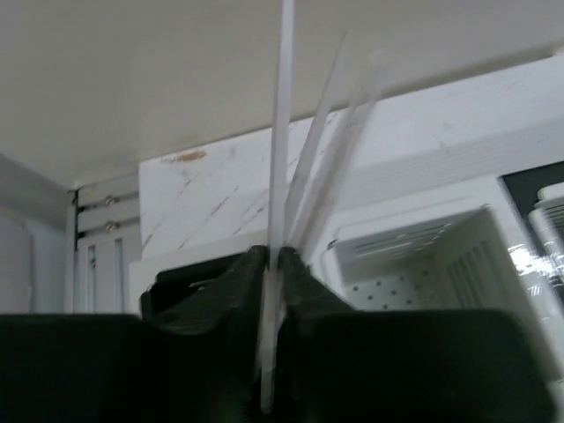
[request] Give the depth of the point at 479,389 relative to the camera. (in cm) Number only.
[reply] 3.0
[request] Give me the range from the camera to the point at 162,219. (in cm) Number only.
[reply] 33.0
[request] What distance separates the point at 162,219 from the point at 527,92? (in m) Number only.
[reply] 0.362
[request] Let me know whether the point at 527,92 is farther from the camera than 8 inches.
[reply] yes
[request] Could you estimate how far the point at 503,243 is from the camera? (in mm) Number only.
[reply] 152
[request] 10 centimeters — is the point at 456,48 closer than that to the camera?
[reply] no
